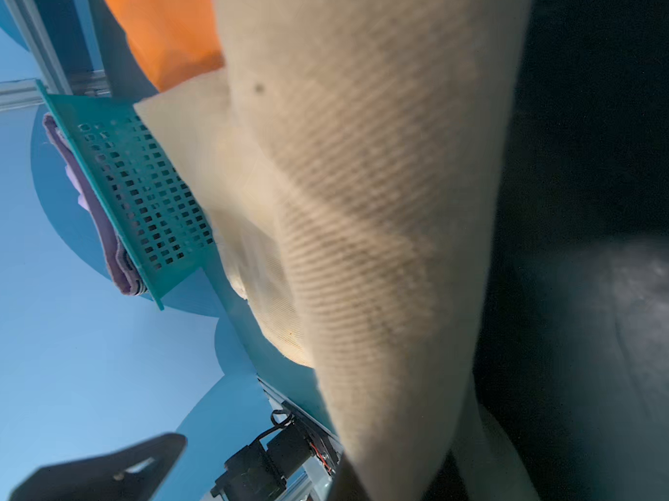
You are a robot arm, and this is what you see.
Estimate depth: the surface at (642, 80). Tell me briefly.
Approximately 68 millimetres.
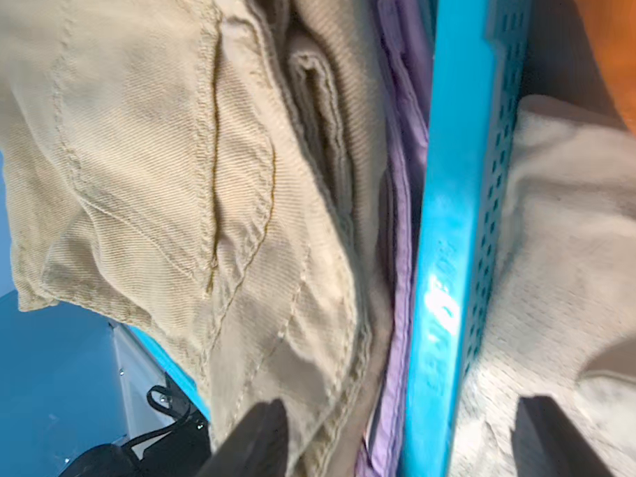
Estimate depth: the surface at (235, 201). Tell me briefly.
Approximately 186 millimetres.
